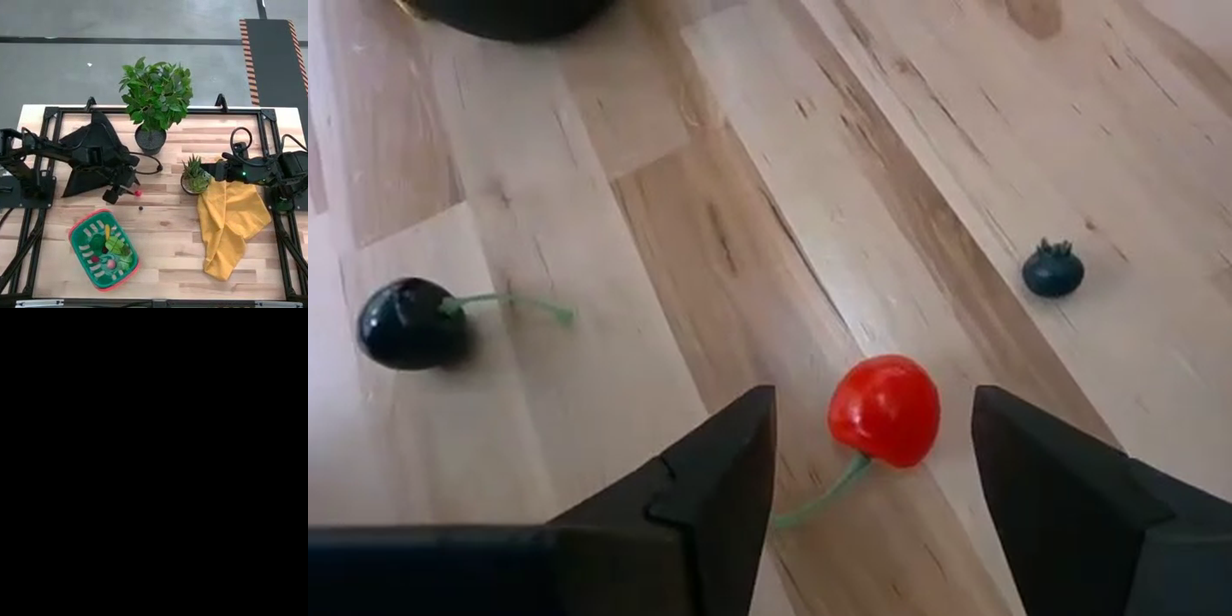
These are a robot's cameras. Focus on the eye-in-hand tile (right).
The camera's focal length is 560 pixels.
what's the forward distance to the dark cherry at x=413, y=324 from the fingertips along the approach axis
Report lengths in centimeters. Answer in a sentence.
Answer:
In the pointing direction, the distance still to close between the jaws and the dark cherry at x=413, y=324 is 4.3 cm.
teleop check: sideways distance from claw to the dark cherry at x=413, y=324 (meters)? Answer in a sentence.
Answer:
The horizontal offset in the image from the tool tip to the dark cherry at x=413, y=324 is 0.123 m left.
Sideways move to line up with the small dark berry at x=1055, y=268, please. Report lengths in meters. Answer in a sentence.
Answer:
The side-to-side move that centers the gripper on the small dark berry at x=1055, y=268 is 0.047 m right.
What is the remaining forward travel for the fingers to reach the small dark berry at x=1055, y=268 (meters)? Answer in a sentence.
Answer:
The small dark berry at x=1055, y=268 lies ahead of the gripper tips, along the gripper axis, by 0.044 m.
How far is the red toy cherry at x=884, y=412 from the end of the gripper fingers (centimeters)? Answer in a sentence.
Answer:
The red toy cherry at x=884, y=412 lies roughly 1.8 cm from the fingertips.
